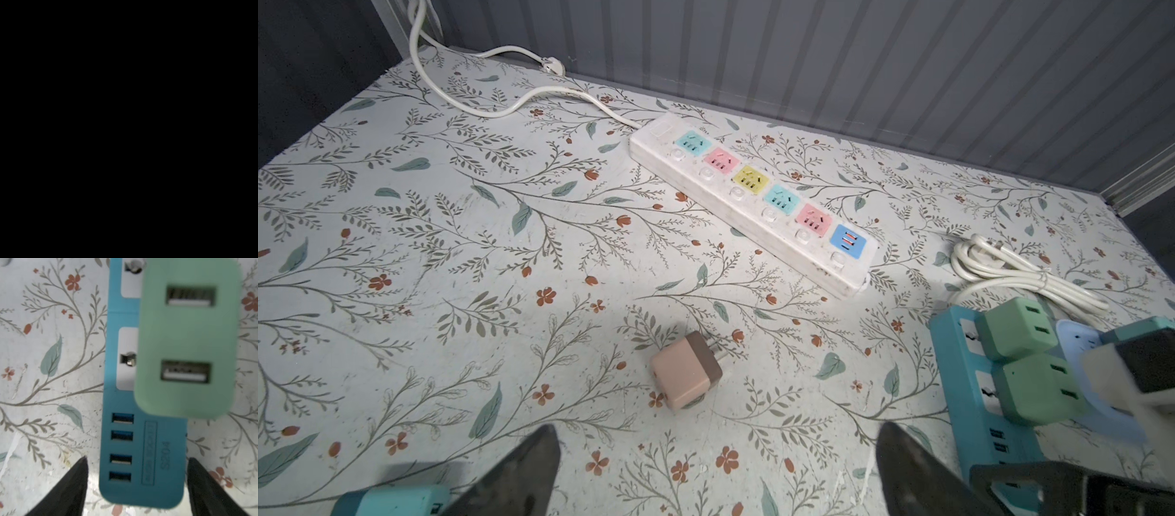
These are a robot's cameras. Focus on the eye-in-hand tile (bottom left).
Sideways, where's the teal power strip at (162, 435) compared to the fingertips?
right by 1.5cm

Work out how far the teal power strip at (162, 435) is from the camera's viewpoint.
roughly 8.2cm

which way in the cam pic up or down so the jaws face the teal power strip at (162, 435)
up

